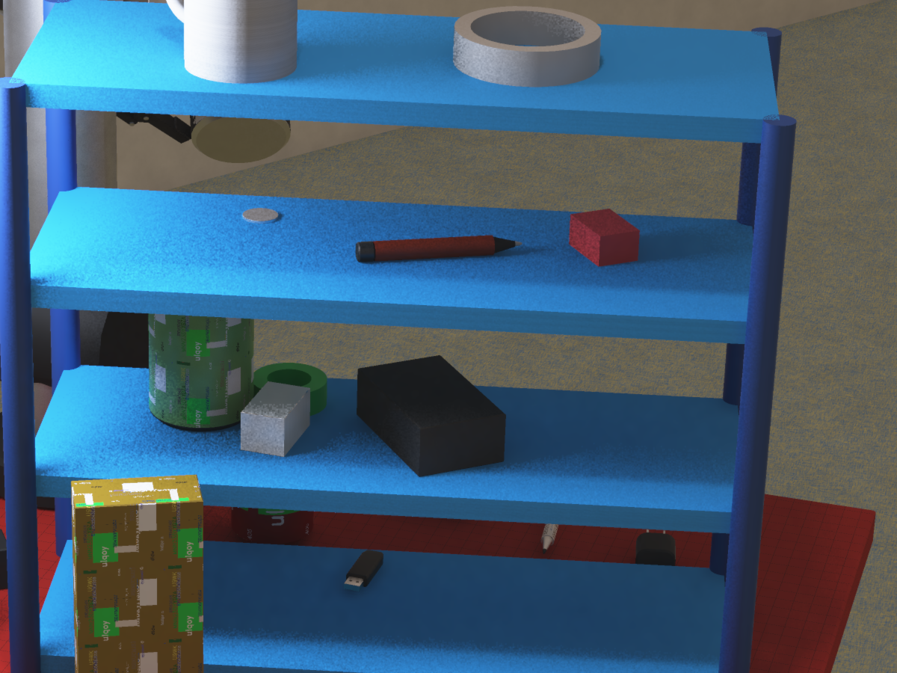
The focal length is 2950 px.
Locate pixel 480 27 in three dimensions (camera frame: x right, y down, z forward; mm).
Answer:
(21, -207, 1972)

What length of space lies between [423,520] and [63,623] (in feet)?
1.08

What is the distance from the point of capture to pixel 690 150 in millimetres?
5640

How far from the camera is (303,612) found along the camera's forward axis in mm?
2126

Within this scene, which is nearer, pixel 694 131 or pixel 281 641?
pixel 694 131

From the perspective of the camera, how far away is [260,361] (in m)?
4.68

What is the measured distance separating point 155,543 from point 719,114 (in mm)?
463

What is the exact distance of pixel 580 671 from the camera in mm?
2063

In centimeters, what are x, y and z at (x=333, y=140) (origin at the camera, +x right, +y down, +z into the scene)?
(-21.8, -37.1, 559.6)

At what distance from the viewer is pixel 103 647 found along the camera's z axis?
1963 millimetres

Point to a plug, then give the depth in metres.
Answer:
(363, 570), 2.167 metres

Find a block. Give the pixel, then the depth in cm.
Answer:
(604, 237), 199.9 cm

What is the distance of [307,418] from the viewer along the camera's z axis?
2.08 metres

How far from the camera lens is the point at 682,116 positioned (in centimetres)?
187.4

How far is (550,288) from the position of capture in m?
1.97

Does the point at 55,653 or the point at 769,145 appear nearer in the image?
the point at 769,145

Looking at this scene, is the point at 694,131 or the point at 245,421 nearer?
the point at 694,131

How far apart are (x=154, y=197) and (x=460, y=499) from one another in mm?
319

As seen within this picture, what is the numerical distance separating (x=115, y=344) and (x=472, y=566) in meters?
0.32
